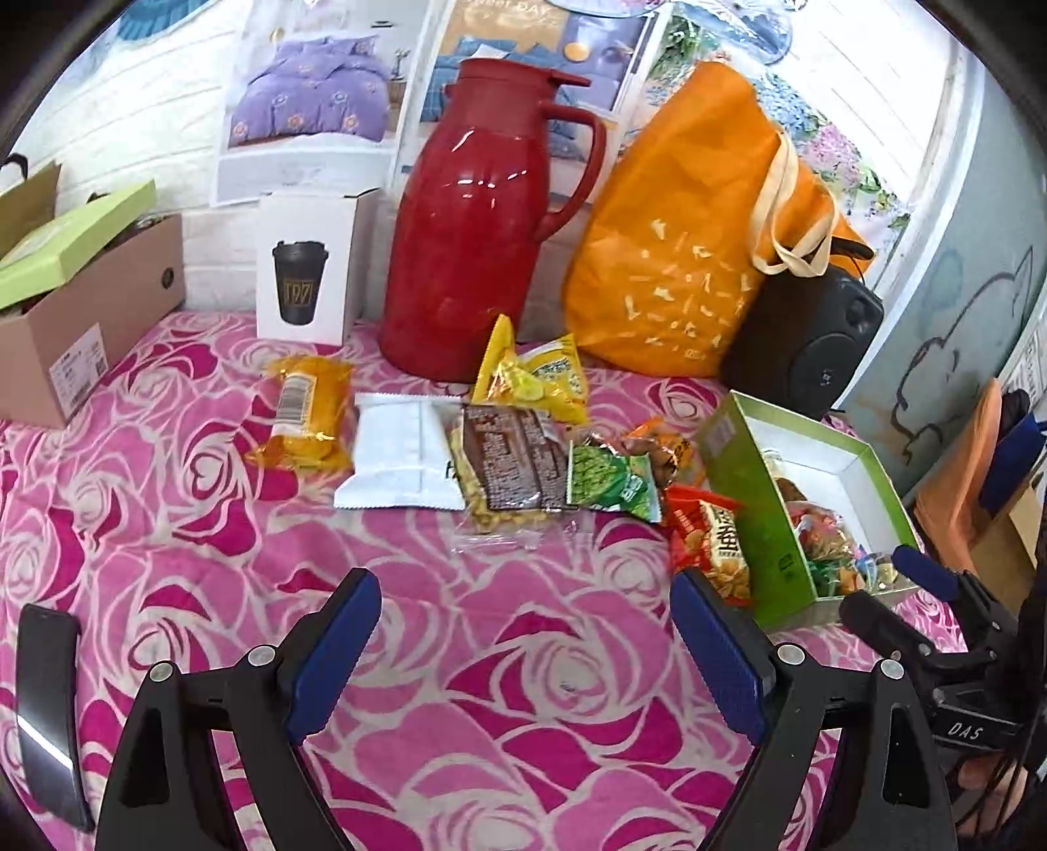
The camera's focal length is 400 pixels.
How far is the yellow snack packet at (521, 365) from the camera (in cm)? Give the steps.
True span ≈ 8.9 cm
Endpoints: (483, 358), (585, 379)
Span in the image = √((585 − 483)² + (379 − 358)²) = 104 px
Distance from the camera = focal length × true span / span in the image = 400 × 8.9 / 104 = 34.2 cm
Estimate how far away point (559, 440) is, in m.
0.288
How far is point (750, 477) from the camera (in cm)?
29.4
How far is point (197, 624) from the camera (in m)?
0.151
